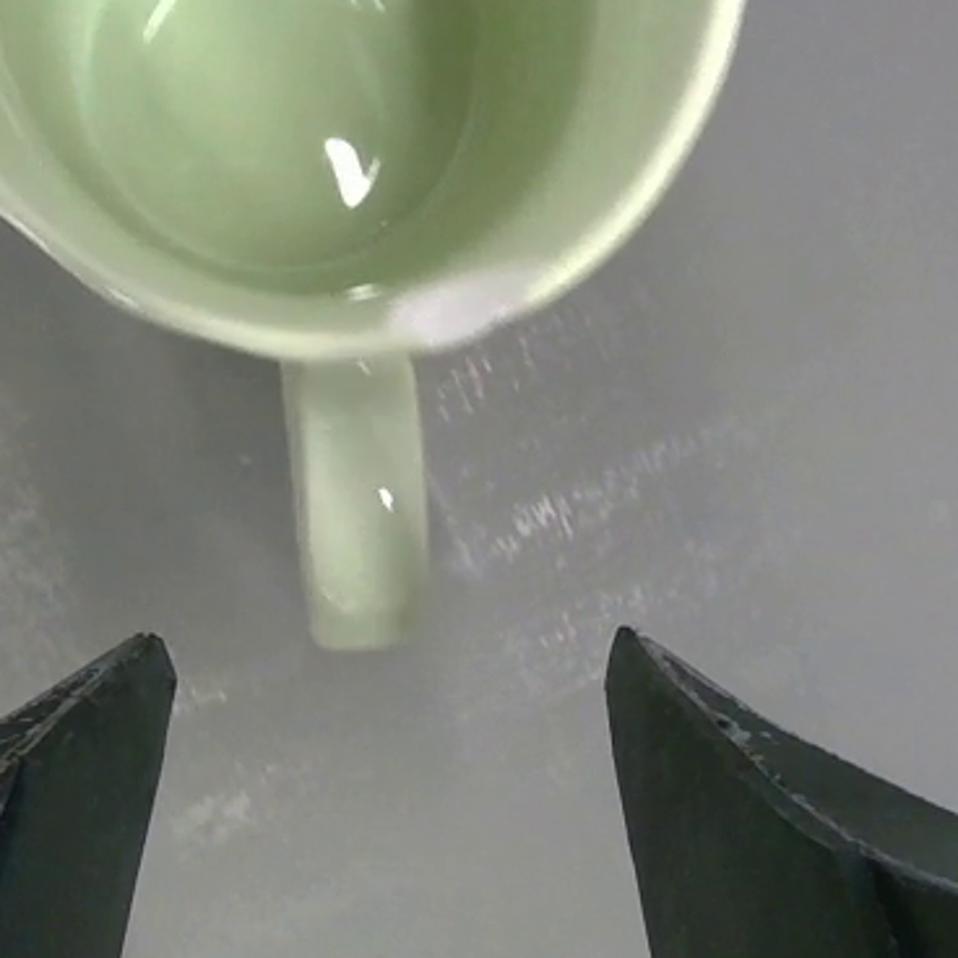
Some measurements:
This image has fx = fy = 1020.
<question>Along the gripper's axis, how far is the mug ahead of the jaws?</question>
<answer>9.3 cm</answer>
